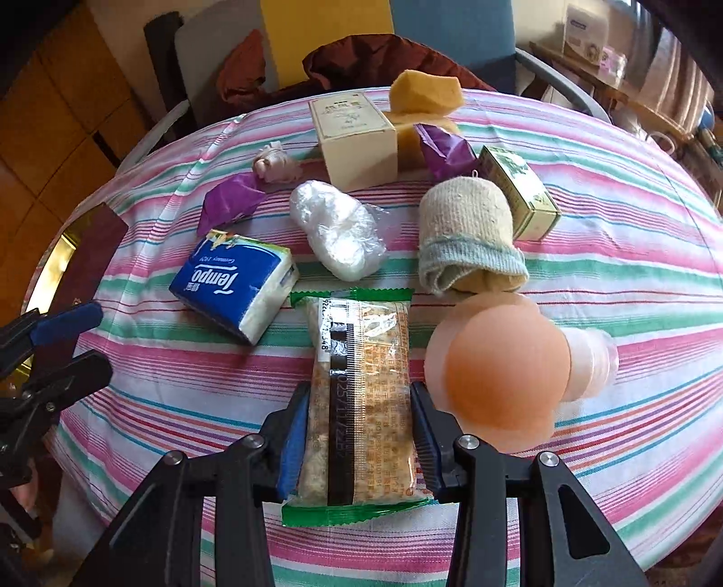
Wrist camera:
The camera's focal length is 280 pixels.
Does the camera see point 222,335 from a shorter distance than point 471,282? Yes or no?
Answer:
no
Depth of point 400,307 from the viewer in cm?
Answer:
From where the picture was taken, point 400,307 is about 12.3 centimeters away.
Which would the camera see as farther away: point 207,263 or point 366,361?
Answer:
Looking at point 207,263 and point 366,361, the one further back is point 207,263.
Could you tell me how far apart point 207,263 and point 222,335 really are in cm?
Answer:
distance from point 207,263 to point 222,335 is roughly 4.5 centimeters
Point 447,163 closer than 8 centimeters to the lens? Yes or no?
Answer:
no
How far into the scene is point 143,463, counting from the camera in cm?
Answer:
Along the camera's viewing axis, point 143,463 is 12.3 centimeters out.
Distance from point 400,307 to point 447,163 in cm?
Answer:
Measured point to point, point 447,163 and point 400,307 are 10.1 centimeters apart.
